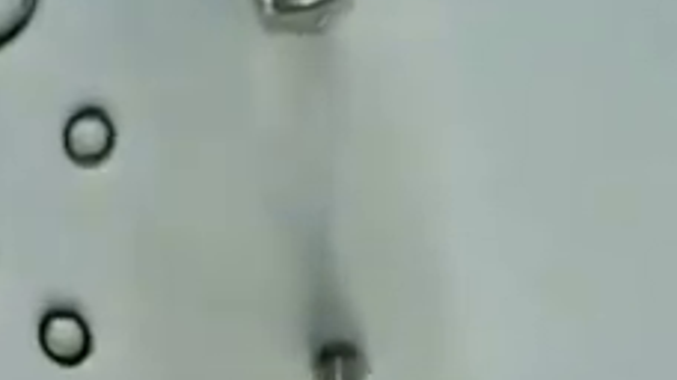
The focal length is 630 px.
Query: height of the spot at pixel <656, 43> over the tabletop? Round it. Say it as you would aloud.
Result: zero centimetres
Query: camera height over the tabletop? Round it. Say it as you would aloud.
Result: eighteen centimetres
